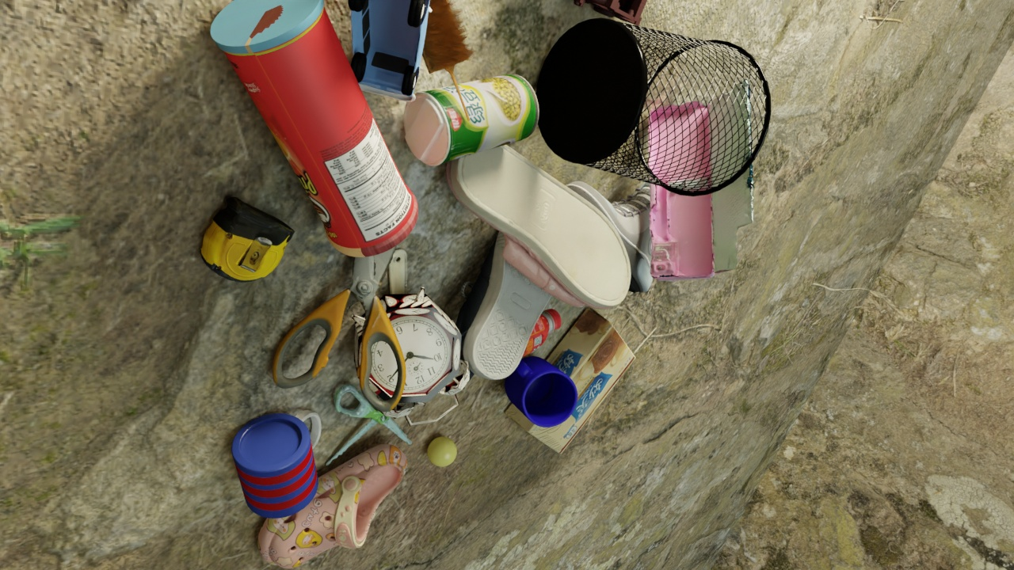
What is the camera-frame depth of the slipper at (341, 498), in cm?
85.1
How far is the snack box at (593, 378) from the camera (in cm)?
114.5
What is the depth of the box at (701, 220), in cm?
90.7
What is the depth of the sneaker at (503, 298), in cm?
86.1
